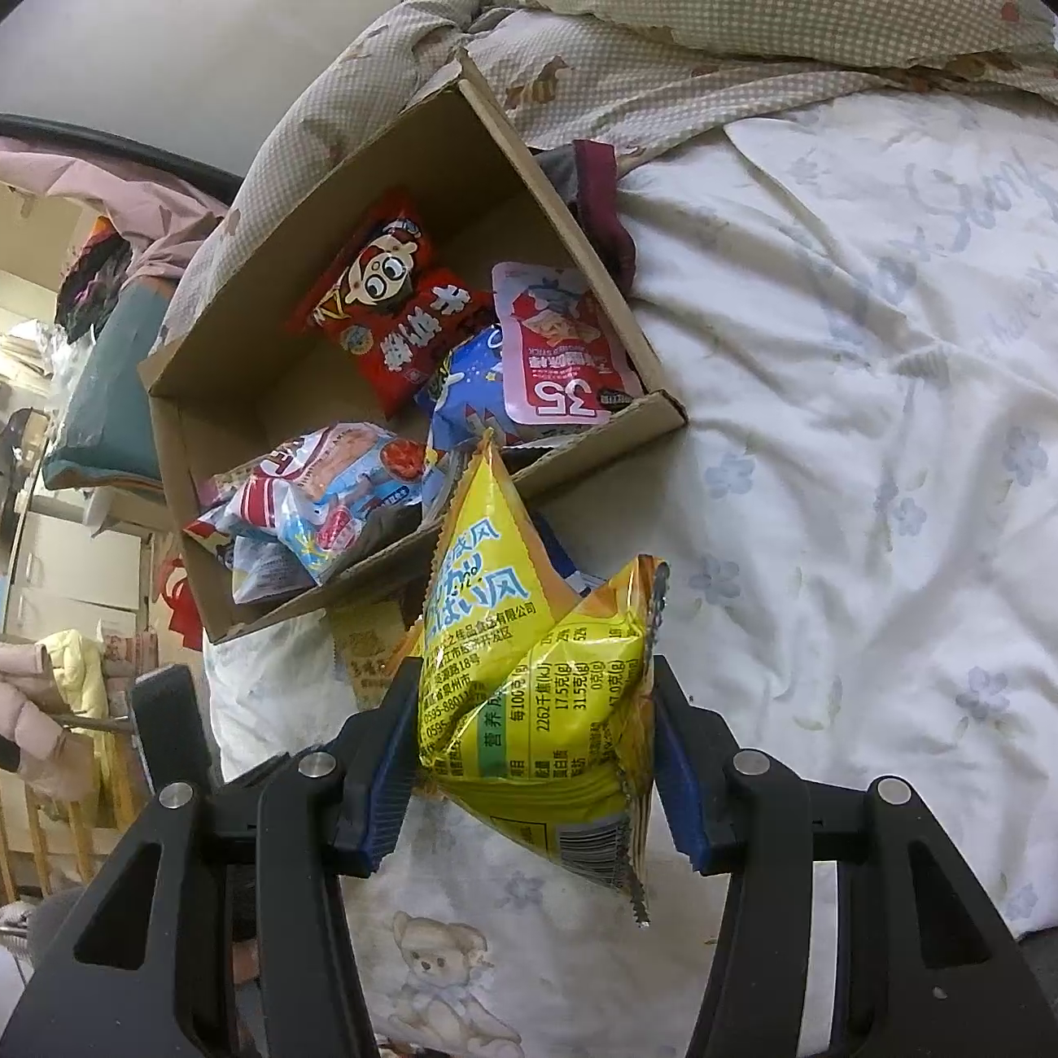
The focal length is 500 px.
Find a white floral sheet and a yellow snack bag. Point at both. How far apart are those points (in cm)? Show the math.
White floral sheet: pixel (927, 504), depth ≈ 13.9 cm
Yellow snack bag: pixel (538, 681), depth ≈ 8.8 cm
Gap across the image ≈ 14.6 cm
Depth gap = 13.9 - 8.8 = 5.1 cm
Distance = sqrt(gap across the image^2 + depth gap^2) = sqrt(14.6^2 + 5.1^2) = 15.5 cm
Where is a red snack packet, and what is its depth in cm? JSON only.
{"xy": [384, 306], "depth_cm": 22.6}
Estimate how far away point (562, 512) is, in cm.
24.7
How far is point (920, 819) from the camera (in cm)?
5.3
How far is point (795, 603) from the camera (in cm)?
17.6
